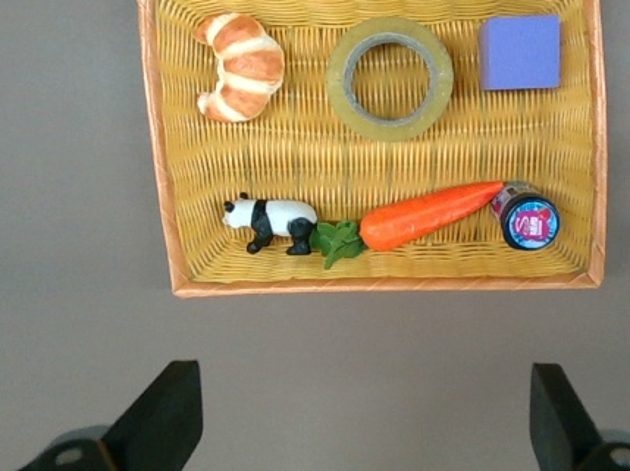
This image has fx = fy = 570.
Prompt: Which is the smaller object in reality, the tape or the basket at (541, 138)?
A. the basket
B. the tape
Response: B

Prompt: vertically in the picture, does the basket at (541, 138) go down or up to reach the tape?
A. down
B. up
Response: B

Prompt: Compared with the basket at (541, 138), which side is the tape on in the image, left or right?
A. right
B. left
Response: B

